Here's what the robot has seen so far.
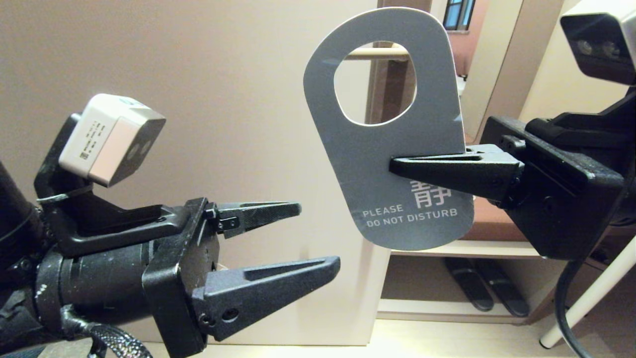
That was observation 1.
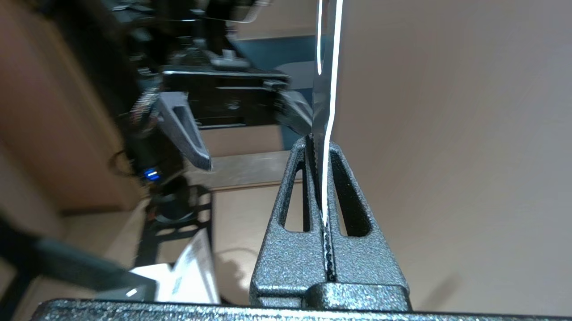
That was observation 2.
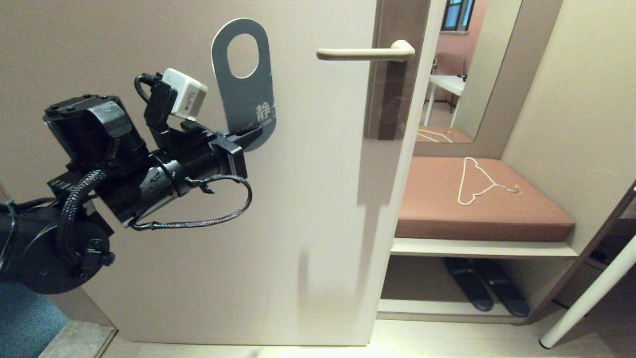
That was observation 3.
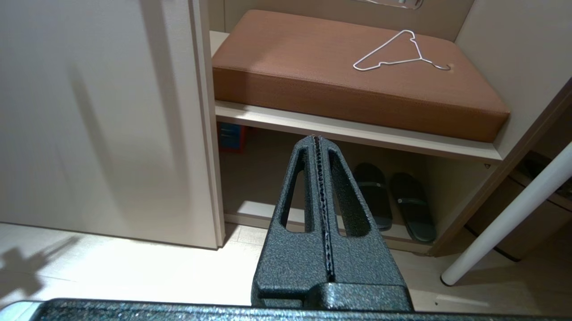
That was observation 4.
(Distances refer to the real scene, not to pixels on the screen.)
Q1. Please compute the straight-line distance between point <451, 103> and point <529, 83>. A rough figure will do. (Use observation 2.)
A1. Roughly 14 centimetres

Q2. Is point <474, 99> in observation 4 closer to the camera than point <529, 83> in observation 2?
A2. No

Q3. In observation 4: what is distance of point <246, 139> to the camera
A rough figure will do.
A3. Roughly 114 centimetres

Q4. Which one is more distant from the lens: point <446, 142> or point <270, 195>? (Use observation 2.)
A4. Point <270, 195>

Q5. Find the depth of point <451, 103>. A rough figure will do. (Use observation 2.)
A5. Roughly 45 centimetres

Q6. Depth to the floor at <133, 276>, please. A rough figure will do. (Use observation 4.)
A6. Roughly 80 centimetres

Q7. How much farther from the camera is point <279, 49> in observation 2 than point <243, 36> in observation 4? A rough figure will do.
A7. 203 centimetres

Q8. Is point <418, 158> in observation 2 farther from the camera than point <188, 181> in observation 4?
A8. No

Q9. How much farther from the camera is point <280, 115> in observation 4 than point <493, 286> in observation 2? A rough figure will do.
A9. 27 centimetres

